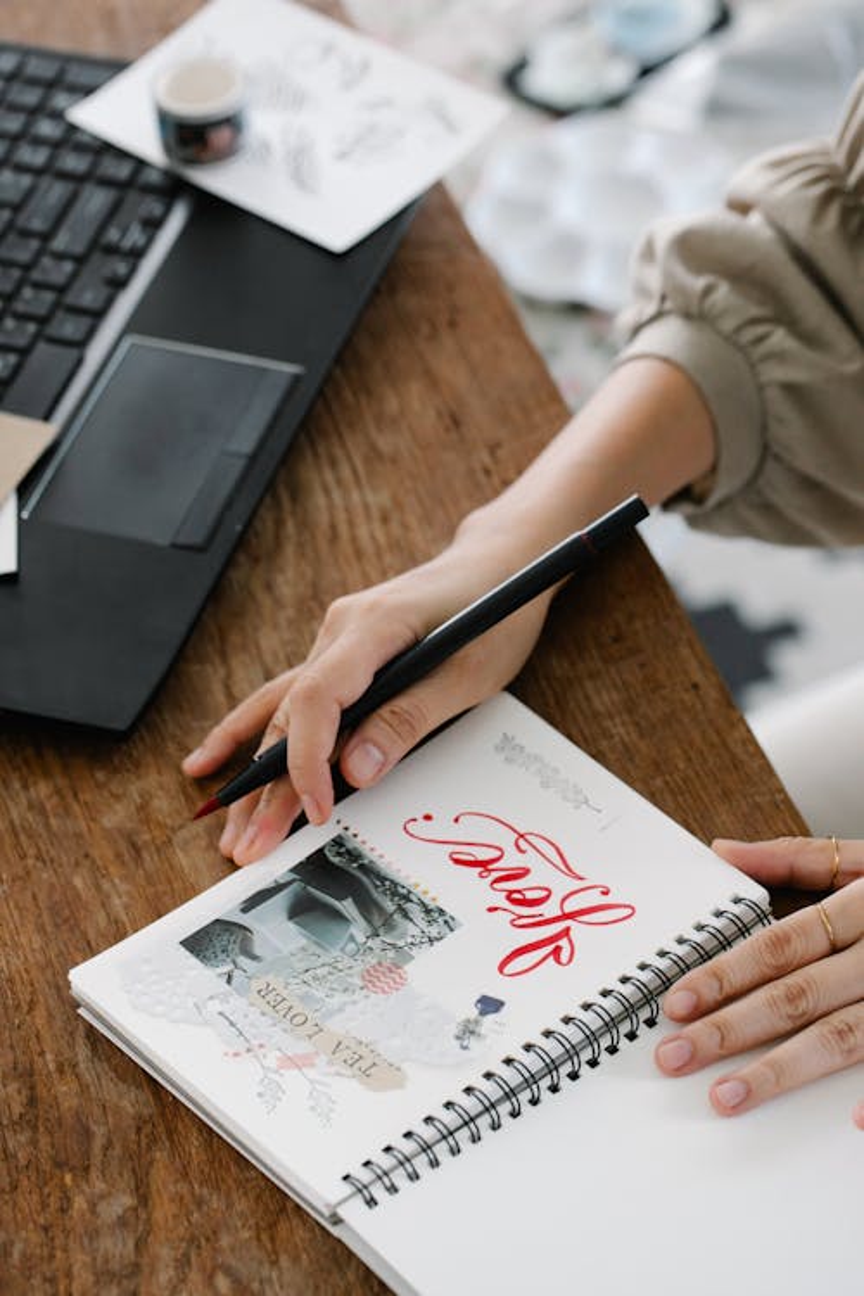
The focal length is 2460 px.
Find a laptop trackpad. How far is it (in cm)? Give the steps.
Pixel: (165, 443)
Edge pixels: (61, 522), (268, 360)
Span in pixels = √((268 − 61)² + (522 − 360)²) = 263 px
Actual span ≈ 9.4 cm
Distance = focal length × actual span ÷ span in pixels = 2460 × 9.4 ÷ 263 = 87.9 cm
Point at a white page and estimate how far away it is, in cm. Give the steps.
Pixel: (420, 975)
Edge pixels: (171, 1079), (659, 814)
Span in pixels = √((659 − 171)² + (1079 − 814)²) = 555 px
Actual span ≈ 16.9 cm
Distance = focal length × actual span ÷ span in pixels = 2460 × 16.9 ÷ 555 = 74.9 cm
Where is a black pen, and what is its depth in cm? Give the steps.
Pixel: (450, 640)
Edge pixels: (194, 816), (643, 505)
Span in pixels = √((643 − 194)² + (816 − 505)²) = 546 px
Actual span ≈ 17.8 cm
Distance = focal length × actual span ÷ span in pixels = 2460 × 17.8 ÷ 546 = 80.2 cm
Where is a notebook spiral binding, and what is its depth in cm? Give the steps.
Pixel: (553, 1054)
Edge pixels: (360, 1196), (761, 906)
Span in pixels = √((761 − 360)² + (1196 − 906)²) = 495 px
Actual span ≈ 14.6 cm
Distance = focal length × actual span ÷ span in pixels = 2460 × 14.6 ÷ 495 = 72.6 cm
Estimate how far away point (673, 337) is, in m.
0.908
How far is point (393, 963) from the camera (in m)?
0.749
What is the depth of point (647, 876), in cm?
76.6
